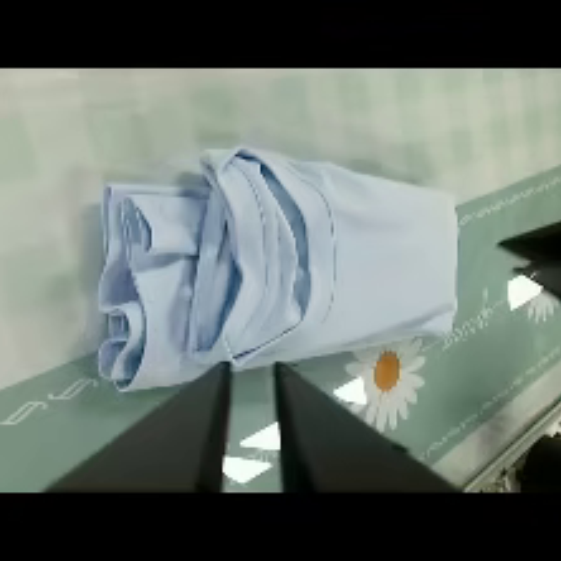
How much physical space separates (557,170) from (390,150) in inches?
13.09

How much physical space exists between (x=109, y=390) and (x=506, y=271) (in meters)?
0.508

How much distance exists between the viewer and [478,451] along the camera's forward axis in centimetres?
70.3

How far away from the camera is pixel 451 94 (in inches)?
25.21

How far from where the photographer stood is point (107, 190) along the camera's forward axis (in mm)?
392

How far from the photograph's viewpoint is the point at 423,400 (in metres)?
0.627

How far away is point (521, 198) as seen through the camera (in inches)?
29.18

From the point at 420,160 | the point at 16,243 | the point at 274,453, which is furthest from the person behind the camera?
the point at 420,160

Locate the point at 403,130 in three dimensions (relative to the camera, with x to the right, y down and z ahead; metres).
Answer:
(0.118, -0.145, 0.593)

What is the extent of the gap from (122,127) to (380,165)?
0.262 m

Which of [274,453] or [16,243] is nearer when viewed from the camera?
[16,243]

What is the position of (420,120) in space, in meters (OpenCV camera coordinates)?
(0.139, -0.159, 0.609)

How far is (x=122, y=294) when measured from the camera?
38.4 centimetres

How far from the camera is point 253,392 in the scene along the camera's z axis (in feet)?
1.583

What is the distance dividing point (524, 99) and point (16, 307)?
0.628 meters

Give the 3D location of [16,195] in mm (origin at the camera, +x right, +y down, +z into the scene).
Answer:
(-157, -51, 358)

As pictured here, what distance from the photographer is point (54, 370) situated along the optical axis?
37.7cm

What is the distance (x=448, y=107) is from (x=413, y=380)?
28.5 centimetres

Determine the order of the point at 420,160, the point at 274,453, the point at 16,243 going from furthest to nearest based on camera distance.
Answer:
the point at 420,160, the point at 274,453, the point at 16,243

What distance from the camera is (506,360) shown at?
737mm

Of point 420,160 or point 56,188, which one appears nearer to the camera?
point 56,188

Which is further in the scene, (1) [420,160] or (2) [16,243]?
(1) [420,160]

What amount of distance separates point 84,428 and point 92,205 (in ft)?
0.474
